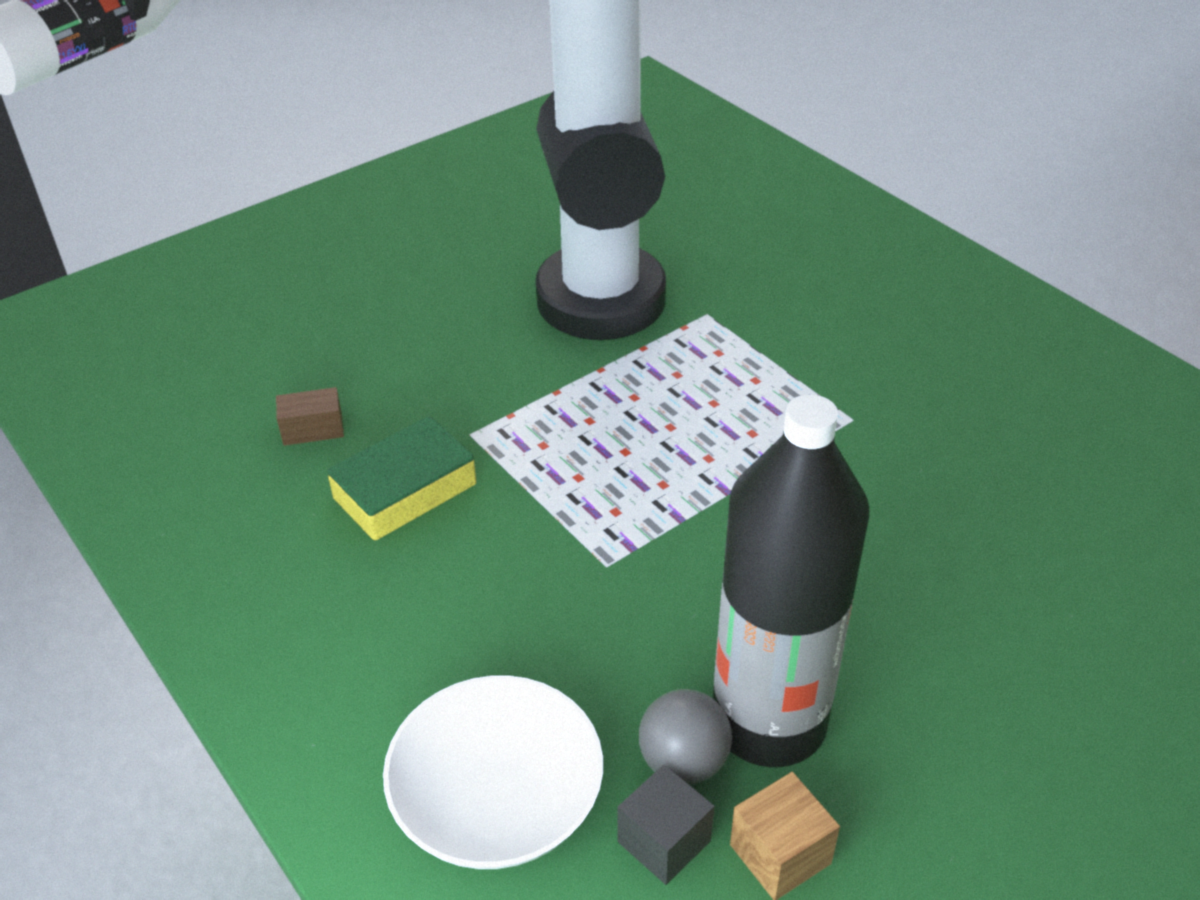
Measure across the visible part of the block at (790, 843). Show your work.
Actual size ≈ 6.6 cm
Edge pixels: (753, 796), (814, 873)
Size in the image = √((814 − 753)² + (873 − 796)²) = 98 px
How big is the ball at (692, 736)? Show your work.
Actual size ≈ 6.5 cm
Edge pixels: (642, 718), (729, 750)
Size in the image = √((729 − 642)² + (750 − 718)²) = 93 px
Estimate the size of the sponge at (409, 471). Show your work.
Actual size ≈ 11.6 cm
Edge pixels: (344, 508), (460, 443)
Size in the image = √((460 − 344)² + (508 − 443)²) = 133 px
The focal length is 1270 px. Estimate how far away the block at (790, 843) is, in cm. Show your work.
Depth = focal length × actual size / size in the image = 1270 × 6.6 / 98 = 85.5 cm
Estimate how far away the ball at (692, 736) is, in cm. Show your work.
Depth = focal length × actual size / size in the image = 1270 × 6.5 / 93 = 88.8 cm
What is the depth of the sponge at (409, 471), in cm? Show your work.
Depth = focal length × actual size / size in the image = 1270 × 11.6 / 133 = 110.8 cm
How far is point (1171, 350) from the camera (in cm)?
232.1
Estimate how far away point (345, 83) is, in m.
3.099
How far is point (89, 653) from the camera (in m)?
1.848
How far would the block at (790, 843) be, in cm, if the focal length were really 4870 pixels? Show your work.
Depth = focal length × actual size / size in the image = 4870 × 6.6 / 98 = 328.0 cm
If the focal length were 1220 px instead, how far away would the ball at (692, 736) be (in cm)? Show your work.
Depth = focal length × actual size / size in the image = 1220 × 6.5 / 93 = 85.3 cm
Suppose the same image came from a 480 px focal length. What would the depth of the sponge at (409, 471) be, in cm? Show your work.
Depth = focal length × actual size / size in the image = 480 × 11.6 / 133 = 41.9 cm
